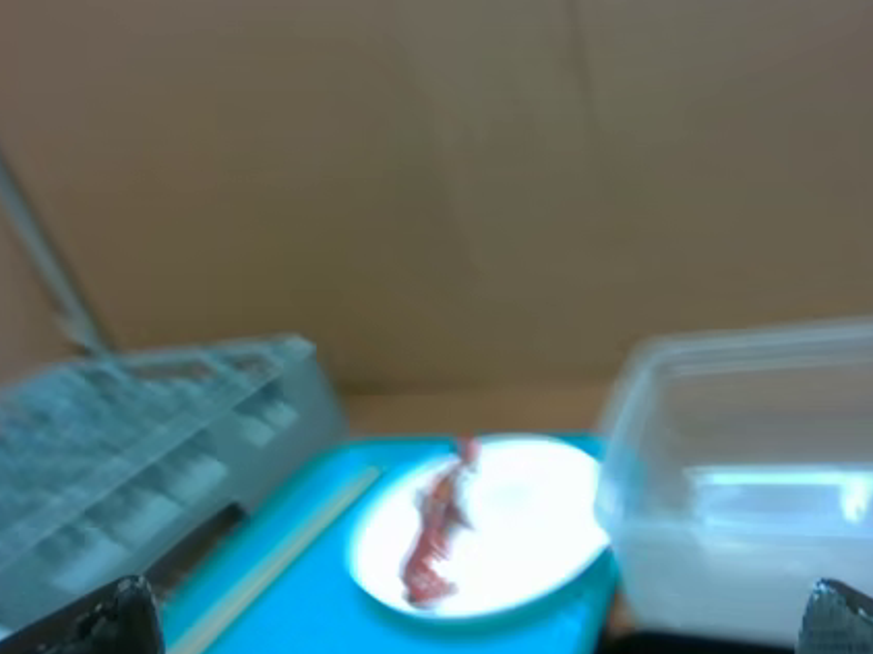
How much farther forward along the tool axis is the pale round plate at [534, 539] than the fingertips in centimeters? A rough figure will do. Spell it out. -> Twenty-nine centimetres
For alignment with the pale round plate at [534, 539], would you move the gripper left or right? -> Right
